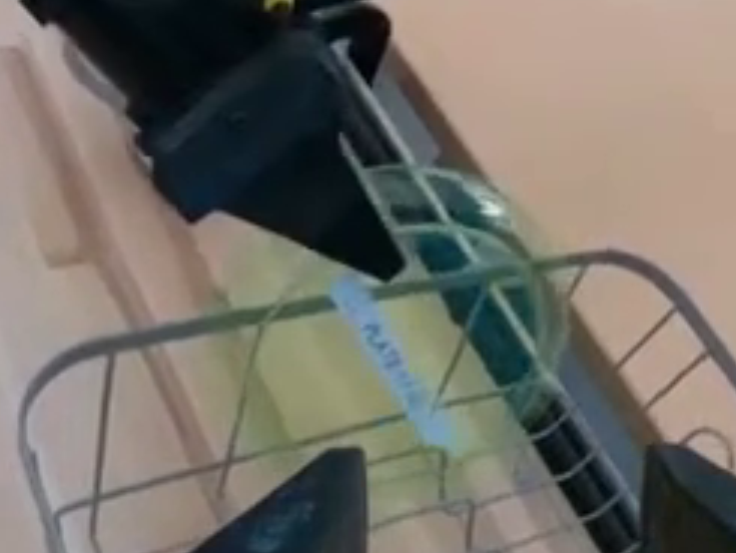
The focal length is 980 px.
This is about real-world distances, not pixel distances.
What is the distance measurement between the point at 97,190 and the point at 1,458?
188 millimetres

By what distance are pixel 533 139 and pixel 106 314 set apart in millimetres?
381

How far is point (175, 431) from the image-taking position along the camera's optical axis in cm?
50.7

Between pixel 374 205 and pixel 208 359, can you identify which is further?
pixel 208 359

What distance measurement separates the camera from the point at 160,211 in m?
0.60

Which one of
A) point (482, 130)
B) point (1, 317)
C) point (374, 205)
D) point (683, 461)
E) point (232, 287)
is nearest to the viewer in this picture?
point (683, 461)

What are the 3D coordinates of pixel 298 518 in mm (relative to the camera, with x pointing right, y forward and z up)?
(-6, 85, -21)

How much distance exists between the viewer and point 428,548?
0.51 meters

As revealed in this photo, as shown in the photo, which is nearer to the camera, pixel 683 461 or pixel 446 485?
pixel 683 461

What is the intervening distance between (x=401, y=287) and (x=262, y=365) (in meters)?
0.19

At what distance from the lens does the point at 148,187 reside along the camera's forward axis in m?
0.61

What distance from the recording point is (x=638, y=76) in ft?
2.92

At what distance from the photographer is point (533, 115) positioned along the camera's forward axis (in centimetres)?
79.7

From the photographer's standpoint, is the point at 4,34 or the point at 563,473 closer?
the point at 563,473

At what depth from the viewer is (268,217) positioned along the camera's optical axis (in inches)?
13.13

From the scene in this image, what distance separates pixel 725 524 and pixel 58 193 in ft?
1.81

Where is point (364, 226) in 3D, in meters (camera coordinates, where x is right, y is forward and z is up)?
(-0.001, 0.350, 0.017)

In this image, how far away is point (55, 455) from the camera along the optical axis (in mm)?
477

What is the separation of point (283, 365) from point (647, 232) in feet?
1.10

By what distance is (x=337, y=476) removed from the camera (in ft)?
0.32

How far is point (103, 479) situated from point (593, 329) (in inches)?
13.24

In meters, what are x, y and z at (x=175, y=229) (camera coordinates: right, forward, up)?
(-0.115, 0.596, 0.027)

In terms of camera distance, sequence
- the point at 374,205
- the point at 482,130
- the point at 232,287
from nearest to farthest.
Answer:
the point at 374,205
the point at 232,287
the point at 482,130
